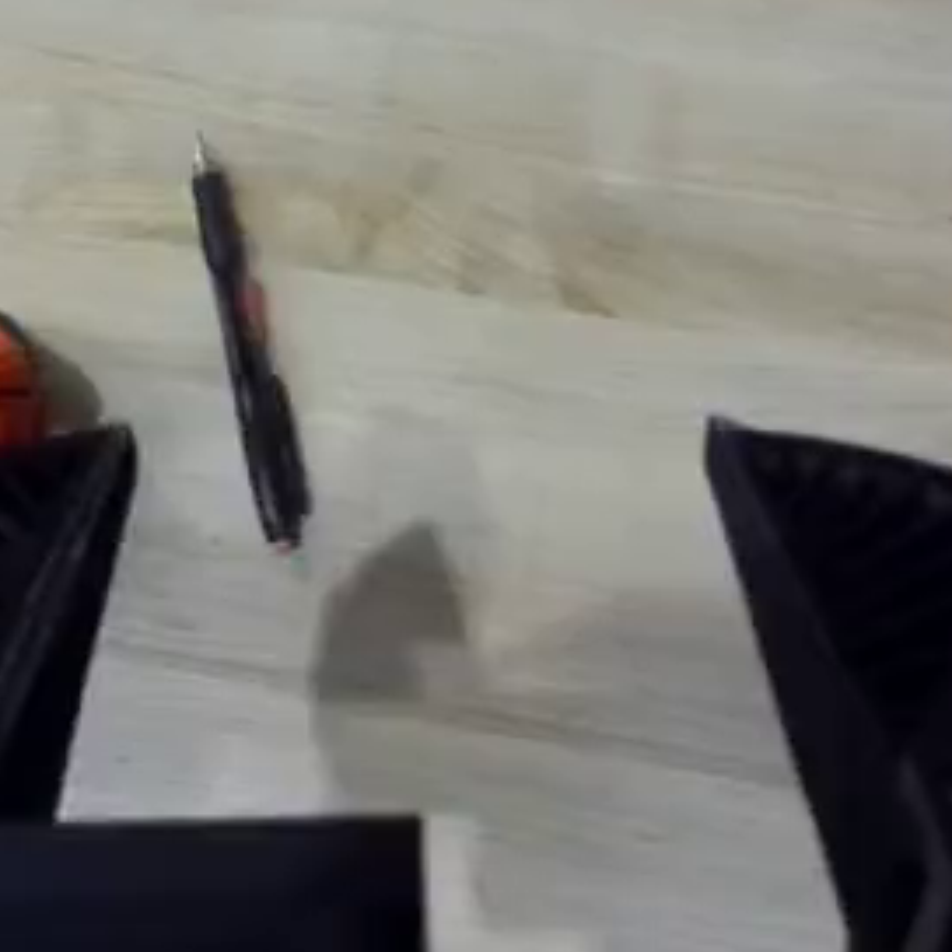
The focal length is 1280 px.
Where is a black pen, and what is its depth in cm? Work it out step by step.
Position in the image: (260, 393)
Edge pixels: (205, 140), (293, 547)
Span in the image = sqrt((293 - 205)^2 + (547 - 140)^2) = 416 px
Physical span: about 14.6 cm
Distance from the camera = focal length * physical span / span in the image = 1280 * 14.6 / 416 = 44.9 cm
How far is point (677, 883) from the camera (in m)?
0.379
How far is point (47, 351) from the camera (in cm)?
43.2
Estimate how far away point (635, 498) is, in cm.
40.6
